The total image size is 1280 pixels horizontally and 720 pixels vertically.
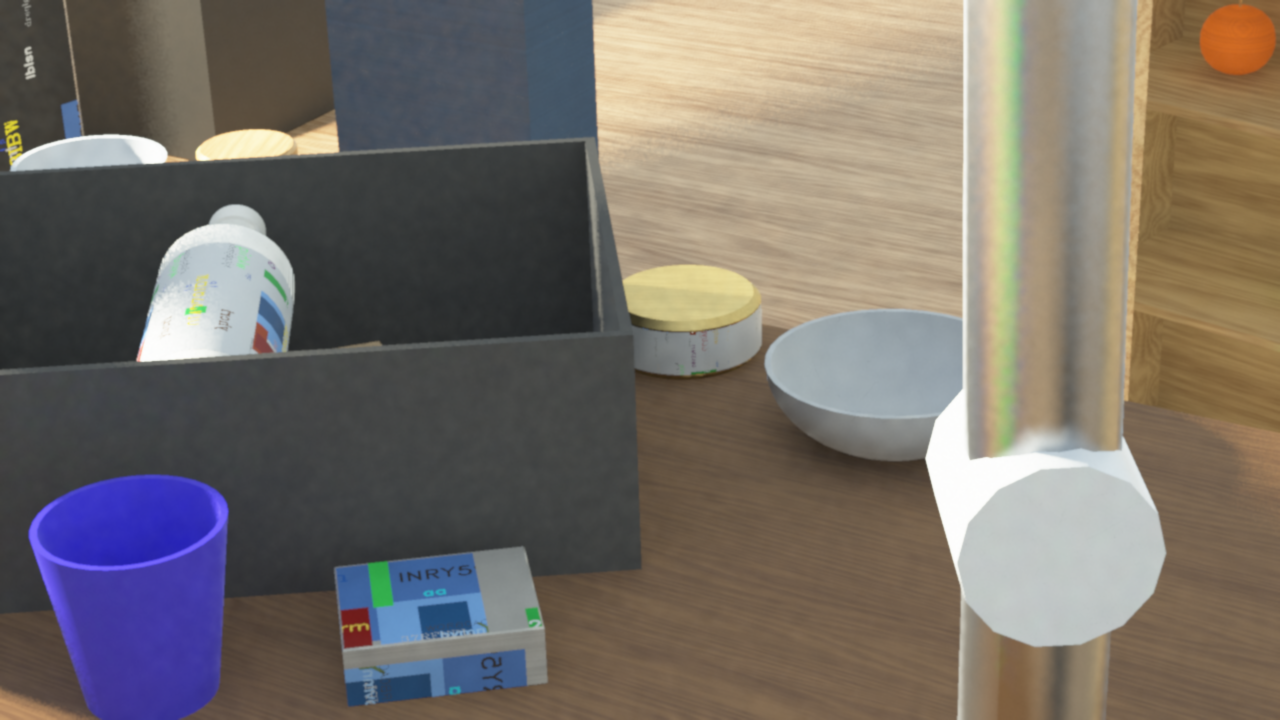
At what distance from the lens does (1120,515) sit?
794mm

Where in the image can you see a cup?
[142,610]

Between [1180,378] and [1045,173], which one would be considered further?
[1180,378]

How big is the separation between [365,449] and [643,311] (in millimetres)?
260

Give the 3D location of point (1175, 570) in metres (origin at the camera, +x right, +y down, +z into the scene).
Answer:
(0.245, 0.096, 1.087)

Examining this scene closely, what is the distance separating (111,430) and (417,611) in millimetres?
161

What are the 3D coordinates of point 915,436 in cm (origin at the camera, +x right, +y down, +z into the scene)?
(13.4, 3.7, 115.1)

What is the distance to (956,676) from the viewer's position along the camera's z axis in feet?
3.325

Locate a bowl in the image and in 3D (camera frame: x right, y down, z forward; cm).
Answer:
(869, 379), at (12.1, 1.0, 125.6)

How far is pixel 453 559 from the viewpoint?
1060 millimetres

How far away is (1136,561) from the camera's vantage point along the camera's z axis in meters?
0.801

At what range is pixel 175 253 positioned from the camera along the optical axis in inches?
46.44

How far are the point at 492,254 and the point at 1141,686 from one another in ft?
1.526

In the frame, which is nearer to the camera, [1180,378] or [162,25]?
[1180,378]

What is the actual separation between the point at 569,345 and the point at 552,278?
0.872ft

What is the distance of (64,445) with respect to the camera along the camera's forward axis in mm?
1052

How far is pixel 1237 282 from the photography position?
2.522m

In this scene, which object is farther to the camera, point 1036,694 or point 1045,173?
point 1036,694

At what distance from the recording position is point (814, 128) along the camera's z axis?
3681 mm
